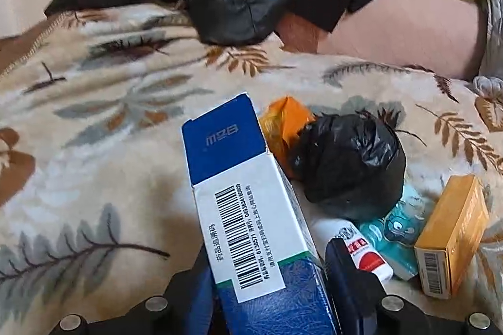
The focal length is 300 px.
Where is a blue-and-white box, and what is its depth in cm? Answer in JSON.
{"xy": [258, 235], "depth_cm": 9.7}
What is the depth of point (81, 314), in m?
0.129
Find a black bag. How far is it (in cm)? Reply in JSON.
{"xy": [350, 162], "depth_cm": 15.5}
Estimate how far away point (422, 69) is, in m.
0.562
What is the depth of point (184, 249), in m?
0.178
